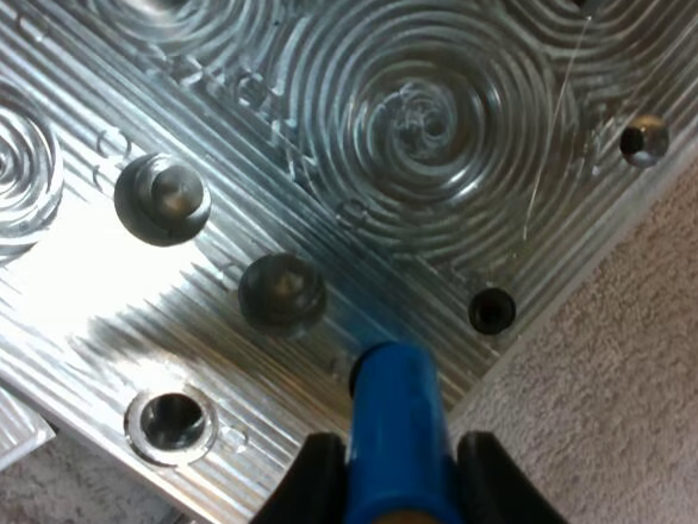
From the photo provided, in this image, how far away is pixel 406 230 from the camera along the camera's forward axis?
15.1cm

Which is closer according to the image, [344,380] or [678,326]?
[344,380]

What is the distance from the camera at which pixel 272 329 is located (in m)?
0.152

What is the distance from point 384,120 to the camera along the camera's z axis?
0.478 ft

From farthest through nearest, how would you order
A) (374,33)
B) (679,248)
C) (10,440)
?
(679,248)
(10,440)
(374,33)

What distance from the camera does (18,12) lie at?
0.135 metres

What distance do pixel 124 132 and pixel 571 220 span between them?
0.092 metres

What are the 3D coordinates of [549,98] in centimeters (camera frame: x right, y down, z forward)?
(4.1, -3.3, 14.8)

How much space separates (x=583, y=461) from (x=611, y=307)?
49mm

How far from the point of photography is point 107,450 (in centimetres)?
15.3

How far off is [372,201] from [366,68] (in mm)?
26

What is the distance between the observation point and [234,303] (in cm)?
15.0

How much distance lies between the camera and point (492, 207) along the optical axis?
0.497 ft

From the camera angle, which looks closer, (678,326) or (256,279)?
(256,279)

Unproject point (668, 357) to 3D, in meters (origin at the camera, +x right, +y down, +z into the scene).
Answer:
(0.097, 0.029, 0.220)

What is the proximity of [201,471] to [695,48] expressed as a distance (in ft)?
0.444

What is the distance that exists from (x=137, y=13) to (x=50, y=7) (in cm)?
1.5

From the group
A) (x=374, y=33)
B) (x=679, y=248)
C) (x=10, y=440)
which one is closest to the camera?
(x=374, y=33)

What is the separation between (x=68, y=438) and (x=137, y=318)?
8.0cm

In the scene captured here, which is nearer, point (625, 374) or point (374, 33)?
point (374, 33)

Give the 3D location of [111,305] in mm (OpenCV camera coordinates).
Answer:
(-48, 9, 147)

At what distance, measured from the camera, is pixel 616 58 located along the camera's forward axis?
0.484ft

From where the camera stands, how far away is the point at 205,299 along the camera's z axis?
0.488 ft
